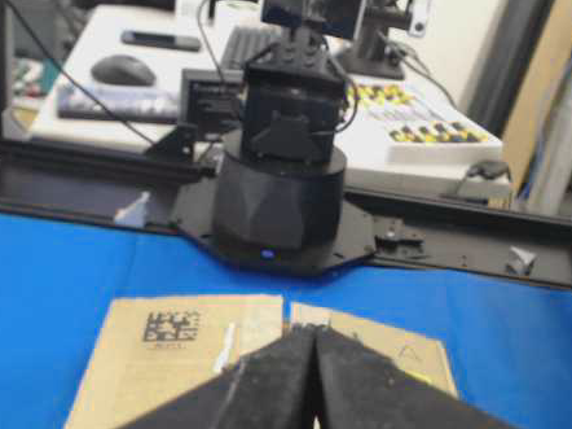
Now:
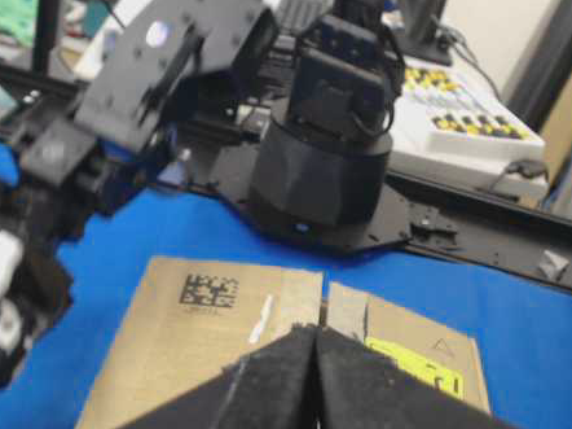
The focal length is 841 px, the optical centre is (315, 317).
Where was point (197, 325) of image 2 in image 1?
[161, 361]
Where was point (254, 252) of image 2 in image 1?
[217, 283]
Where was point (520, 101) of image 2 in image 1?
[480, 105]
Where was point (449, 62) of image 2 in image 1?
[401, 76]
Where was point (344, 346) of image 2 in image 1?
on the gripper
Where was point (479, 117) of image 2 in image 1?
[436, 125]
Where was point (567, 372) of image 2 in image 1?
[544, 364]
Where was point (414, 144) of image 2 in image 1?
[373, 159]
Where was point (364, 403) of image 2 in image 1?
on the gripper
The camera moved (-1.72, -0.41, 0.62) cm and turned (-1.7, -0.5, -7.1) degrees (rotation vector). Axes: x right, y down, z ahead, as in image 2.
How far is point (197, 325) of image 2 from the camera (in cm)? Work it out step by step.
Same point in image 1: (161, 361)
Lens distortion: small
Corrected for the turn = (161, 361) rotated by (1.7, 0.5, 7.1) degrees = (166, 317)
Disparity in x = 166 − 197 = -31 px
Pixels from centre = 166 − 315 = -149 px
Depth = (focal length × move right − pixels from centre × move ahead) / disparity = (841 × (-1.72) − (-149) × 0.62) / (-31) = (-1446.52 − (-92.38)) / (-31) = -1354.14 / (-31) = 43.7 cm
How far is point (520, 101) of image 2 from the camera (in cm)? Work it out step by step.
Same point in image 1: (480, 105)
Lens distortion: small
Corrected for the turn = (480, 105) rotated by (1.7, 0.5, 7.1) degrees = (516, 101)
Disparity in x = 516 − 520 = -4 px, too small to triangulate
Depth ≈ 349.5 cm
